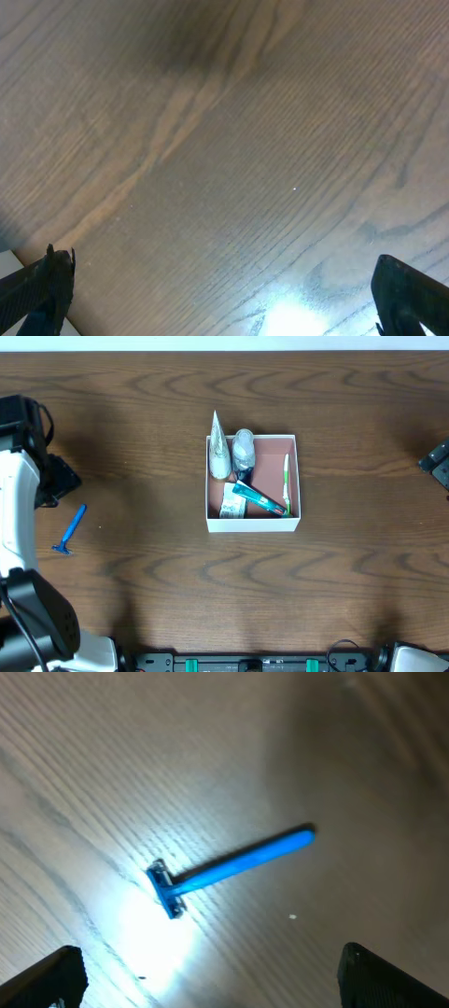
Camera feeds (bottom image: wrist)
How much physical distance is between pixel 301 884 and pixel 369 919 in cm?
5.2

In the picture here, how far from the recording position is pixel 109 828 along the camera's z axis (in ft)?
0.78

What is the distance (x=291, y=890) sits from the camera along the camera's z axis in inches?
9.12

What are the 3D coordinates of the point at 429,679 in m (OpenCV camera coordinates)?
(0.116, -0.092, 0.197)

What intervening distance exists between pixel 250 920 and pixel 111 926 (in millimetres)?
109

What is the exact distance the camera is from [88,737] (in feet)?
0.74

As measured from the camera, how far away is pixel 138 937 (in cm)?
25.3

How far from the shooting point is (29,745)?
0.761 feet

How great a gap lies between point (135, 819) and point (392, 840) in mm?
171

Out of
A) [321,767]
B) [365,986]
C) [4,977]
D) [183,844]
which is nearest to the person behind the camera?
[365,986]

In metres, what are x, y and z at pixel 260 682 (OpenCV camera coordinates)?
(0.022, -0.097, 0.207)

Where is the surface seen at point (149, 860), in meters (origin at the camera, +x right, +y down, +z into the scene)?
(-0.055, 0.015, 0.239)

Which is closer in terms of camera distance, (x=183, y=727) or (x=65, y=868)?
(x=183, y=727)

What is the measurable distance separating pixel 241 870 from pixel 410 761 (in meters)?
0.12

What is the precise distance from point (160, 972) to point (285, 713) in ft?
0.69

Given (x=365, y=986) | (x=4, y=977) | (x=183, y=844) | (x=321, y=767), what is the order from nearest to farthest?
1. (x=365, y=986)
2. (x=321, y=767)
3. (x=183, y=844)
4. (x=4, y=977)

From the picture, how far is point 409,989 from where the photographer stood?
6.8 centimetres

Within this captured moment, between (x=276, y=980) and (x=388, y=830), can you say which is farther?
(x=276, y=980)

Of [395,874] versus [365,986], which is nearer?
[365,986]

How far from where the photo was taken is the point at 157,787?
0.23 meters

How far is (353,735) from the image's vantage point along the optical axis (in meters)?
0.21

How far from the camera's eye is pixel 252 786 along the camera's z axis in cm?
22.0
